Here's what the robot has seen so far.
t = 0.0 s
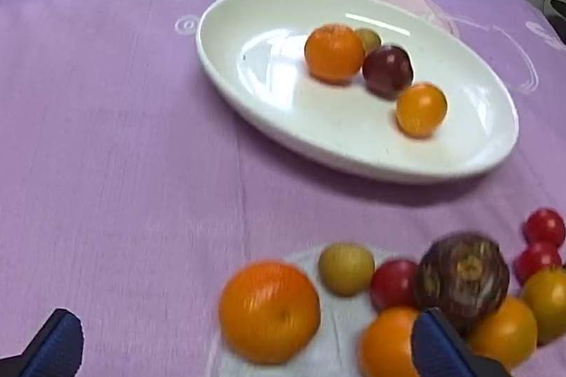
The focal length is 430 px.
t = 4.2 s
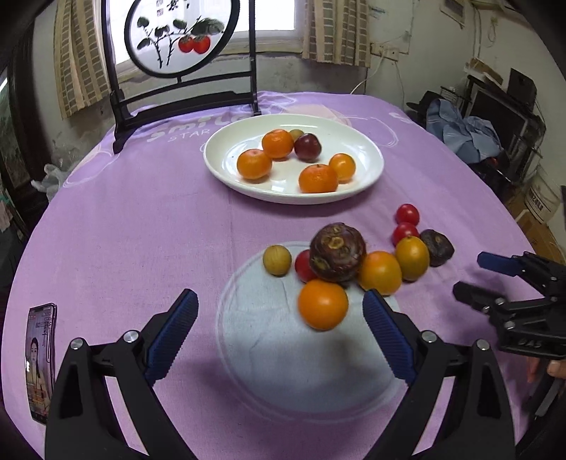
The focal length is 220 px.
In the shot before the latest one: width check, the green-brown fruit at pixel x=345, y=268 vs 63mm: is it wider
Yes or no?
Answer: no
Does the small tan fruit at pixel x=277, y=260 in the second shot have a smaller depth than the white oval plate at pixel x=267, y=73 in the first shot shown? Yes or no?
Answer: yes
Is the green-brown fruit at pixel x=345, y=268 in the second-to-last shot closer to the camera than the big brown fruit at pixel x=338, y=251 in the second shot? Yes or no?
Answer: no
